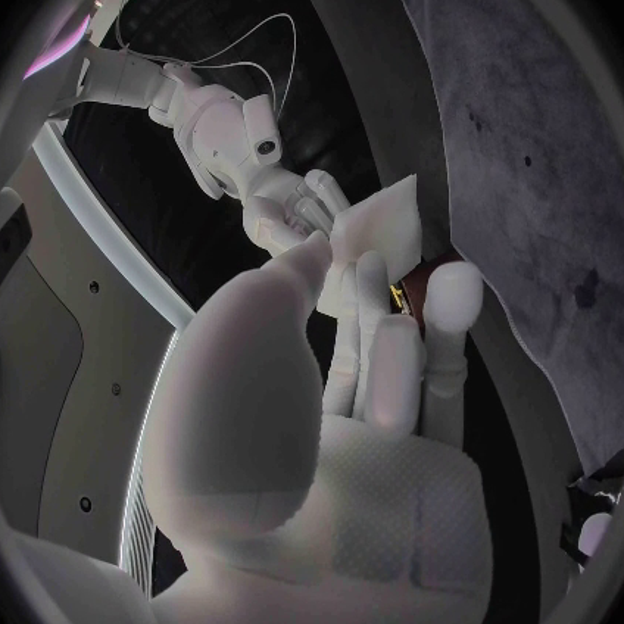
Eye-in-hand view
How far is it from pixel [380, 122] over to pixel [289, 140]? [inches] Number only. 28.8
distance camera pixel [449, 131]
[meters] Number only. 0.168
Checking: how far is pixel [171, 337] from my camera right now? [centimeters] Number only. 134.4
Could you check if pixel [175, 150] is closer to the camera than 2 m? yes
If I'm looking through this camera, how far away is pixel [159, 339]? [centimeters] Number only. 126.0
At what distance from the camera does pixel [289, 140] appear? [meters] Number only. 0.931
